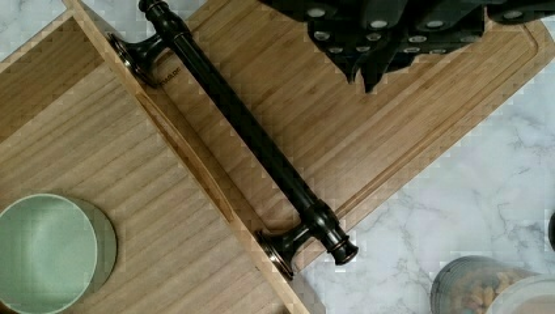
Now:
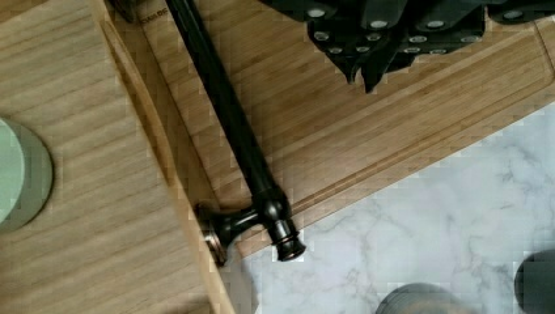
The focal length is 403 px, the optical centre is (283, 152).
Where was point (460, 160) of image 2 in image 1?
[472, 139]
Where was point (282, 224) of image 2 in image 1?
[332, 232]
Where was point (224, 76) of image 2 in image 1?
[250, 115]
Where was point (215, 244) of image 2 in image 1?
[280, 262]
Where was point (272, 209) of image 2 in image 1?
[321, 221]
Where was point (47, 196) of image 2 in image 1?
[116, 256]
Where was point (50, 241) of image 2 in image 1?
[126, 296]
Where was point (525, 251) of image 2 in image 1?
[549, 209]
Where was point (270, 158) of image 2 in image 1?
[304, 176]
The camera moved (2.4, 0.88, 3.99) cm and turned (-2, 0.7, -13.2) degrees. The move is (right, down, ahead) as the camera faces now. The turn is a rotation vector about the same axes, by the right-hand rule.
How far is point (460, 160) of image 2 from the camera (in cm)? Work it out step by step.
In image 1: (472, 139)
Lens distortion: small
Corrected for the turn = (472, 139) rotated by (2, -0.7, 13.2) degrees = (466, 168)
Disparity in y = 168 - 160 = 8 px, too small to triangulate
Depth: about 39.6 cm
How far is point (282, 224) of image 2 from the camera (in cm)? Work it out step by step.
In image 1: (332, 232)
Lens distortion: small
Corrected for the turn = (332, 232) rotated by (2, -0.7, 13.2) degrees = (309, 226)
Disparity in x = 309 - 282 = 27 px
Pixels from centre = 309 - 283 = 26 px
Depth = (focal length * move right - pixels from centre * move ahead) / disparity = (403 * 2.4 - 26 * 3.99) / 27 = (967.2 - 103.74) / 27 = 863.46 / 27 = 32.0 cm
